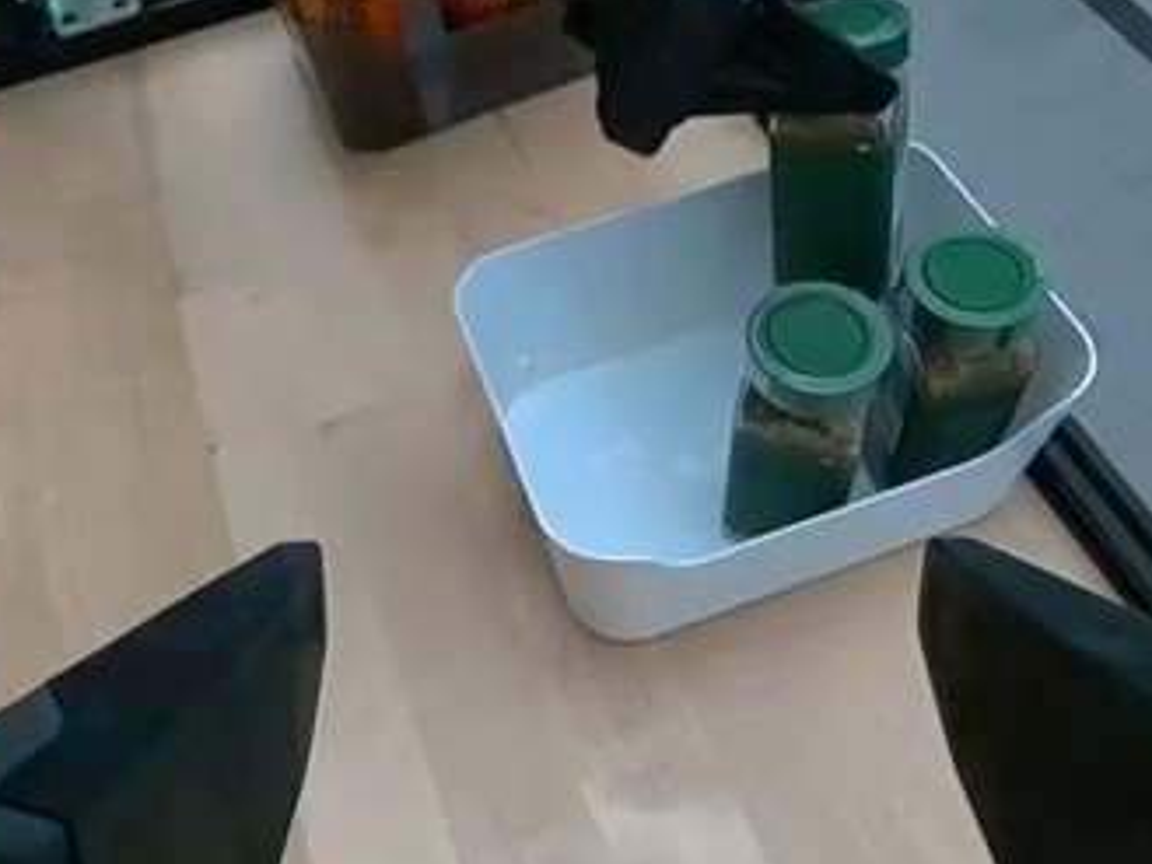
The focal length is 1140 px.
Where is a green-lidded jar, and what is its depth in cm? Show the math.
Pixel: (817, 334)
Endpoints: (739, 404), (864, 422)
Span in the image = √((864 - 739)² + (422 - 404)²) = 126 px
Real span ≈ 3.9 cm
Distance from the camera = focal length · real span / span in the image = 1140 · 3.9 / 126 = 35.3 cm
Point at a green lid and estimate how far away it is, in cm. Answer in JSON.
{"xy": [866, 19], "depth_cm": 37.9}
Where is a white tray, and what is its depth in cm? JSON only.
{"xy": [600, 309], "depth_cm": 46.2}
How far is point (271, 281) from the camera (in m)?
0.541
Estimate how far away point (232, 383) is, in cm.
50.7
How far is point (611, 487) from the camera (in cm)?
45.2
